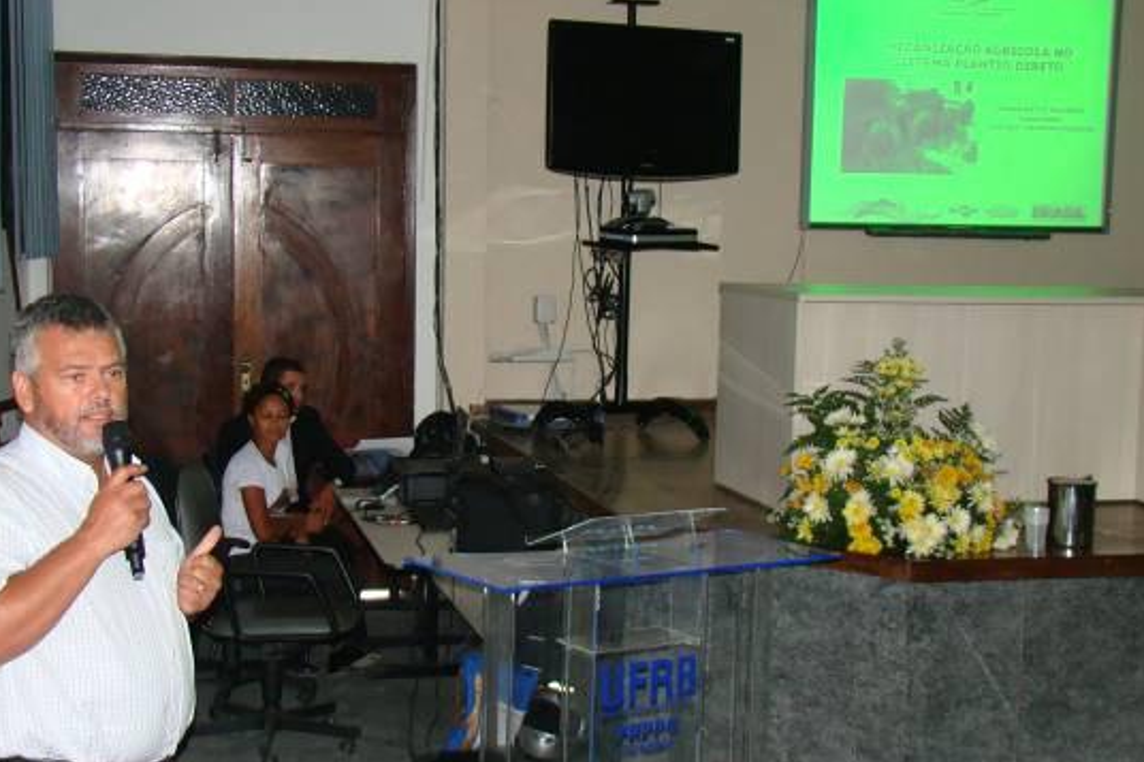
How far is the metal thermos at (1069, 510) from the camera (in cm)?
452.3
